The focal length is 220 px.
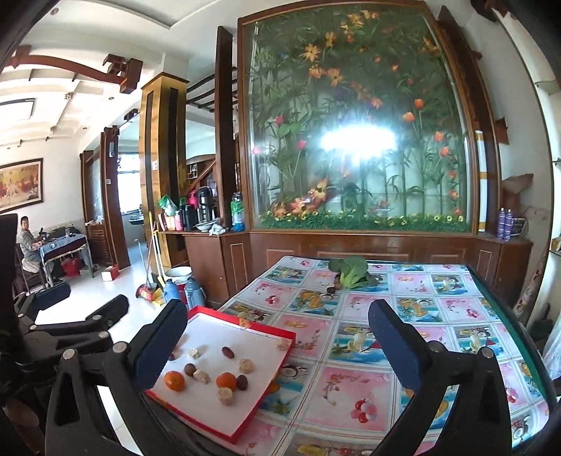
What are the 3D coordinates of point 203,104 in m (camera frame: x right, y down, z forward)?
(-1.442, -2.587, 3.450)

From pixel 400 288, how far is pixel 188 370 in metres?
0.59

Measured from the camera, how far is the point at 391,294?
54.3 cm

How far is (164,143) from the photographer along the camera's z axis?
1.86m

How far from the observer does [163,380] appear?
27.3 centimetres

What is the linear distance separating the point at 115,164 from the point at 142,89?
1526 mm

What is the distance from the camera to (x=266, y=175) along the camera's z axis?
162.4 cm

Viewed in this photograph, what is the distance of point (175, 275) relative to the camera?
1877 millimetres

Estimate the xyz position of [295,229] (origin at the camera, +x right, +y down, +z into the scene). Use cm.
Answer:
(12.8, -5.7, 156.3)

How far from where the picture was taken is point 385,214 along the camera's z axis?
1.38 m

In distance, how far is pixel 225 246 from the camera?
1652mm

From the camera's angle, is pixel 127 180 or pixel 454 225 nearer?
pixel 454 225

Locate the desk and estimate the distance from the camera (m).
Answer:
[350,374], 0.300 m

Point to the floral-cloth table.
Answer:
[368,337]

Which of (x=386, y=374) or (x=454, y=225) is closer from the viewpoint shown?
(x=386, y=374)

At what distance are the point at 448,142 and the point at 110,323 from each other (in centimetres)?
178.1

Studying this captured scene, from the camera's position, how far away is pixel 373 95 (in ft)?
3.85

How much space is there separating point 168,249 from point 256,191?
1.13 m

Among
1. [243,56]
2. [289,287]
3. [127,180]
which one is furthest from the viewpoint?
[127,180]
